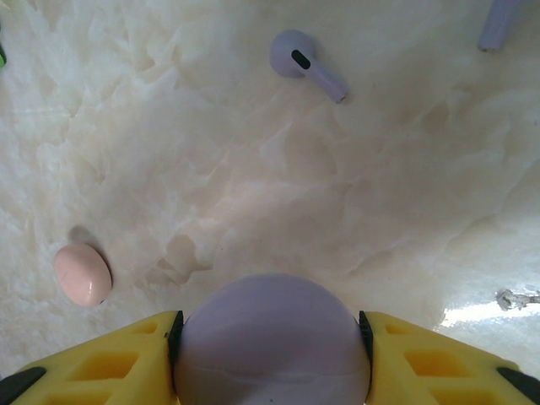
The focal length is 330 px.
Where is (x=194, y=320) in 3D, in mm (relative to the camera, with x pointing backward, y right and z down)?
(-80, -18, 28)

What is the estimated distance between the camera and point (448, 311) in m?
0.12

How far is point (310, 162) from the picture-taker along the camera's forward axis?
13.7cm

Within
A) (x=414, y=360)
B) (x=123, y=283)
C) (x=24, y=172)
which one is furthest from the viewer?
(x=24, y=172)

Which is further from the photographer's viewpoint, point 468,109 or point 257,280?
point 468,109

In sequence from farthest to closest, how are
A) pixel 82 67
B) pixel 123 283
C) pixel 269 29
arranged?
pixel 123 283, pixel 82 67, pixel 269 29

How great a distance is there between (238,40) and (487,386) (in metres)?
0.14

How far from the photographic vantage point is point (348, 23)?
11.4 cm

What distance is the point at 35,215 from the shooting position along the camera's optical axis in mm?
281

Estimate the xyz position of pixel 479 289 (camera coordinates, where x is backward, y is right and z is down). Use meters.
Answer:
(-0.117, 0.075, 0.030)

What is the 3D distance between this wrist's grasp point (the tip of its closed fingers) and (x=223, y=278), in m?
0.09

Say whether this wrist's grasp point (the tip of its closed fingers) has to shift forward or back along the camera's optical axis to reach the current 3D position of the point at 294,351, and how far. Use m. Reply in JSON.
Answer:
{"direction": "back", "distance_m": 0.019}

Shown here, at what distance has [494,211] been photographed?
0.355 ft

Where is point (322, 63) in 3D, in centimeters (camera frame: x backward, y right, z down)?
(-12.2, 1.9, -5.3)

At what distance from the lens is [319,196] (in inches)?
5.47

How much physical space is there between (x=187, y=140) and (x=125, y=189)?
0.07 metres

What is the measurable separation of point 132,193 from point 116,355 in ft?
0.49

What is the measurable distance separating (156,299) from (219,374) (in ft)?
0.54

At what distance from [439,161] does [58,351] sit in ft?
1.32

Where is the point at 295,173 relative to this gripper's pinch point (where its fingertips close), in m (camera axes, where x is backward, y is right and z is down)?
(-0.048, 0.010, -0.049)

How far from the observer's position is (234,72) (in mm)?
142

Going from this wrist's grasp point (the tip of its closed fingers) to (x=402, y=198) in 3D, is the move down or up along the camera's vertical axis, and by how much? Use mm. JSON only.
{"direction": "up", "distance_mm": 38}

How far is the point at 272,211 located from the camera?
15.4 cm

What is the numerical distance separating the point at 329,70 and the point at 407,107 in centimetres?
3.1

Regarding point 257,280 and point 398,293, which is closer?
point 257,280

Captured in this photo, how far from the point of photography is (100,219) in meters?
0.23

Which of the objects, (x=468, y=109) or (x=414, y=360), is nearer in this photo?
(x=414, y=360)
